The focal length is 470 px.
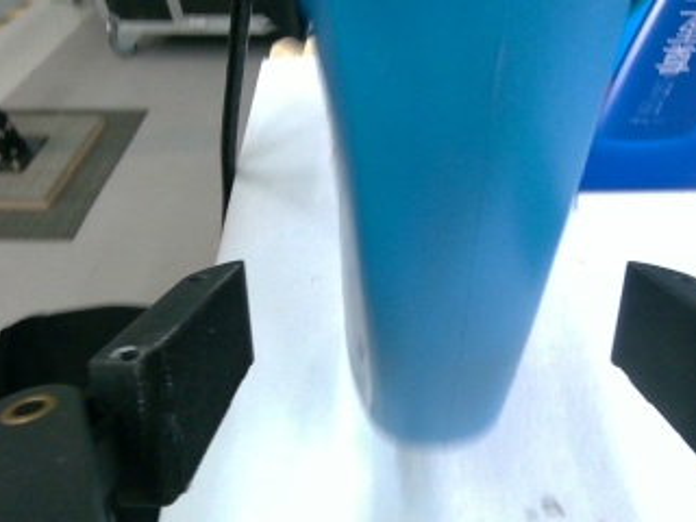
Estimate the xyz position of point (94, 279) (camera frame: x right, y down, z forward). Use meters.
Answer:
(-0.593, 0.044, 1.164)

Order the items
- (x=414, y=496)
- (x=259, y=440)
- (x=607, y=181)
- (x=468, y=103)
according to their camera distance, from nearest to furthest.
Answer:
(x=468, y=103)
(x=414, y=496)
(x=259, y=440)
(x=607, y=181)

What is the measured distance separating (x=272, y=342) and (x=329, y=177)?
13.8cm

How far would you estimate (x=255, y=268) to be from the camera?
0.942 feet

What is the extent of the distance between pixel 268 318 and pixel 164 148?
138.8cm

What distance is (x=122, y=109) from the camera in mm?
1655

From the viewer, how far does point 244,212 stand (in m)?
0.320

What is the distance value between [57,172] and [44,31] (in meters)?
1.105

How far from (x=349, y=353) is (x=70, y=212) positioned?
1317 mm

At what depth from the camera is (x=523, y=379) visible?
228mm

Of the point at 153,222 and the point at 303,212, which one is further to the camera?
the point at 153,222

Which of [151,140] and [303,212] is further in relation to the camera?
[151,140]

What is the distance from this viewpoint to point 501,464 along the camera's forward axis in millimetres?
202

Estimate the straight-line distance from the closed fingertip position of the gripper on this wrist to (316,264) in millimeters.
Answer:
179

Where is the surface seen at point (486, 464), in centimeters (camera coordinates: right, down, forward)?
(6.1, 9.0, 20.3)

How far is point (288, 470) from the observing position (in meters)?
0.208

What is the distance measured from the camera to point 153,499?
7.3 centimetres

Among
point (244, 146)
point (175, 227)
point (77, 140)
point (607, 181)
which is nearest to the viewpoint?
point (607, 181)

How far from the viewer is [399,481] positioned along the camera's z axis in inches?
7.91

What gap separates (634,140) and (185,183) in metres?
1.277

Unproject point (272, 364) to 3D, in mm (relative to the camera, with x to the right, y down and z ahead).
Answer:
(-37, 52, 244)

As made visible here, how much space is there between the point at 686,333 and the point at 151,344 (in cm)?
8.5

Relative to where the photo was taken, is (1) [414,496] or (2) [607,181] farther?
(2) [607,181]

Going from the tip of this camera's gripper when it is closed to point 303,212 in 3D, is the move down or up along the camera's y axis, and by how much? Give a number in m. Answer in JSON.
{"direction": "up", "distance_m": 0.039}

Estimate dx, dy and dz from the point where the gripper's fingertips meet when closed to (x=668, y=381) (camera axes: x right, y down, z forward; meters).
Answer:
(0.040, 0.016, -0.031)

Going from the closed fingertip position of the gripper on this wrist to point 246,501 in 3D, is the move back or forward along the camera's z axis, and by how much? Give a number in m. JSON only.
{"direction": "forward", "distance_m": 0.090}

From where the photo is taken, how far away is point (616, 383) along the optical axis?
0.729ft
